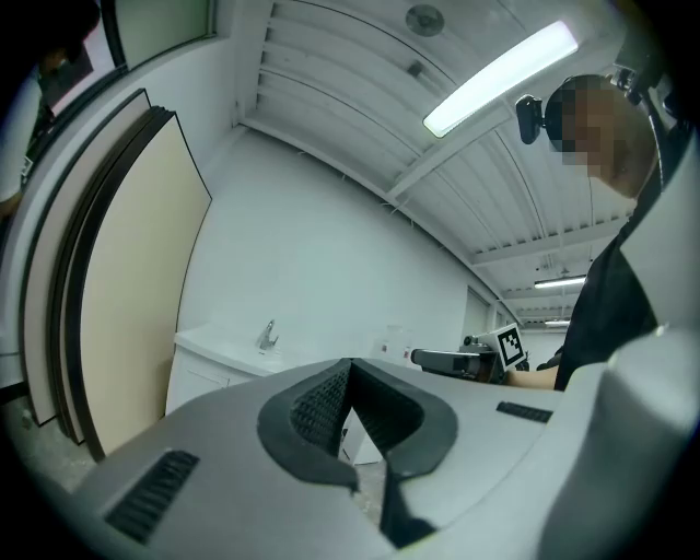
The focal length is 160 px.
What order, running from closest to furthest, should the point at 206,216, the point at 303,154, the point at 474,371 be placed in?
1. the point at 474,371
2. the point at 206,216
3. the point at 303,154

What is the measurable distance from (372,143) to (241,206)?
4.872 feet

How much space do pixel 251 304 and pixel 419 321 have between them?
1.962 metres

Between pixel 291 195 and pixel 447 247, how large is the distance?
2.309m

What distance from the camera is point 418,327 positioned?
2.060 meters

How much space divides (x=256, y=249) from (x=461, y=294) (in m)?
3.116

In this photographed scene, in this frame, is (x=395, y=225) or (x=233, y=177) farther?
(x=395, y=225)

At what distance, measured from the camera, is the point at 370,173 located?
1.784m

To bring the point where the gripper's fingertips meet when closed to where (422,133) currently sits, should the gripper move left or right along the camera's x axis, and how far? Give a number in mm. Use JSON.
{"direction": "right", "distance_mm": 670}

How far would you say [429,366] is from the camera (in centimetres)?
22.8

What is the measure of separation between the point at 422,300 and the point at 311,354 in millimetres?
1582

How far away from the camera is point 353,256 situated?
5.840ft

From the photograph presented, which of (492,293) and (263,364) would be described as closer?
(263,364)

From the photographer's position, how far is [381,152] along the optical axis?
1557 millimetres

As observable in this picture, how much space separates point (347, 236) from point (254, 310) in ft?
3.857

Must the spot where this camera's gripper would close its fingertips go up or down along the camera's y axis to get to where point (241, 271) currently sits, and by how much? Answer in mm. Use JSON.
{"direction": "up", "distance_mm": 107}

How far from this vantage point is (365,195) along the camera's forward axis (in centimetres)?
199.1

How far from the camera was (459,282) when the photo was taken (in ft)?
8.737

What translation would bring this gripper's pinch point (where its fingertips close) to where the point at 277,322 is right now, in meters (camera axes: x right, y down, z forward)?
(-0.653, 0.332, 1.246)

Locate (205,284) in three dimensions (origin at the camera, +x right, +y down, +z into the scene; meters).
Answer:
(-1.217, 0.058, 1.122)

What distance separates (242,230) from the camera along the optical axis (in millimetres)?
1321

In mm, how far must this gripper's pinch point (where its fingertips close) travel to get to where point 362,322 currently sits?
1661

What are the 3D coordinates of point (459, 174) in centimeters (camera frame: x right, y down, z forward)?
(118.2, -113.0, 144.4)

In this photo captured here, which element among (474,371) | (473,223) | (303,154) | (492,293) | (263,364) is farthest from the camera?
(492,293)

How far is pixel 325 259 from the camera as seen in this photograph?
5.371 ft

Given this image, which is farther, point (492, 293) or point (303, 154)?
point (492, 293)

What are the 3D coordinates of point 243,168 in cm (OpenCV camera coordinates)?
(-112.0, -113.6, 136.3)
